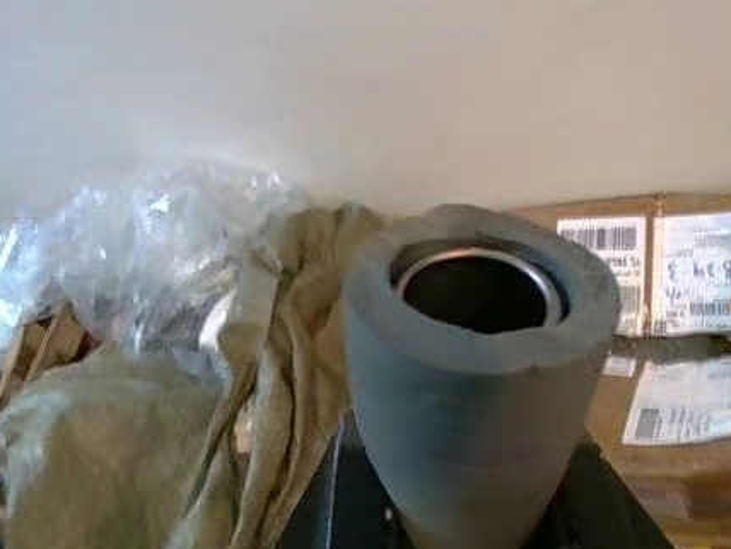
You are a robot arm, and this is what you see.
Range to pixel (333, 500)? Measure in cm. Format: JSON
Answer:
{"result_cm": 7.2}
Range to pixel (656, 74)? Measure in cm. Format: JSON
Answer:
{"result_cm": 60.6}
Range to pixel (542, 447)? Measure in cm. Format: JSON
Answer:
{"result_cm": 6.2}
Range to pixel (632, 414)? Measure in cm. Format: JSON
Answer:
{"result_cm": 61.4}
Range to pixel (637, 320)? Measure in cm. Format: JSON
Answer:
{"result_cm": 69.8}
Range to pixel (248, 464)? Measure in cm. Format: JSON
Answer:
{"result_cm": 67.4}
